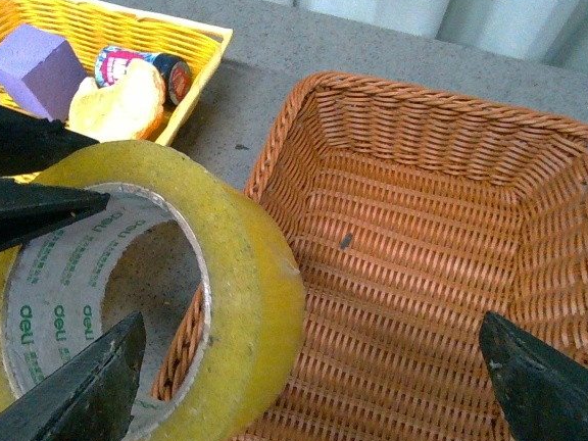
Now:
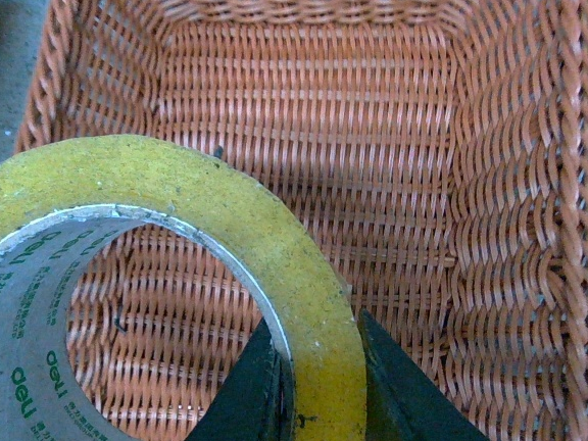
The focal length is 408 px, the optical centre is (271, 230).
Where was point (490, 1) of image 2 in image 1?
[551, 183]
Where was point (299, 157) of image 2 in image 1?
[405, 254]
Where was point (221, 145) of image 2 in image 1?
[351, 233]
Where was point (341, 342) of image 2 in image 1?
moved
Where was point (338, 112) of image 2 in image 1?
[436, 230]
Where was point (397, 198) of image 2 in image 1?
[471, 297]
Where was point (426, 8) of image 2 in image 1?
[505, 177]
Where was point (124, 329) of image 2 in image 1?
hidden
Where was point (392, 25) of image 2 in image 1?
[480, 182]
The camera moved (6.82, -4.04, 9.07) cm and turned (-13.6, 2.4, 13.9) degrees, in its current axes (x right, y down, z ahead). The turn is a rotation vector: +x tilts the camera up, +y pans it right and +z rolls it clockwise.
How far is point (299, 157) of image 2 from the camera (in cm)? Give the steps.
In image 1: (405, 254)
Lens distortion: small
Corrected for the turn = (405, 254) rotated by (13.6, -2.4, -13.9) degrees = (379, 126)
Shift in x = 379 - 299 = 80 px
Pixels from centre = 379 - 271 = 108 px
Depth = (focal length × move right - pixels from centre × move ahead) / shift = (408 × 6.82 - 108 × 9.07) / 80 = (2782.56 - 979.56) / 80 = 1803 / 80 = 22.5 cm
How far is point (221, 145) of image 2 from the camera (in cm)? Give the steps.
In image 1: (351, 233)
Lens distortion: small
Corrected for the turn = (351, 233) rotated by (13.6, -2.4, -13.9) degrees = (322, 118)
Shift in x = 322 - 221 = 101 px
Pixels from centre = 322 - 271 = 51 px
Depth = (focal length × move right - pixels from centre × move ahead) / shift = (408 × 6.82 - 51 × 9.07) / 101 = (2782.56 - 462.57) / 101 = 2319.99 / 101 = 23.0 cm
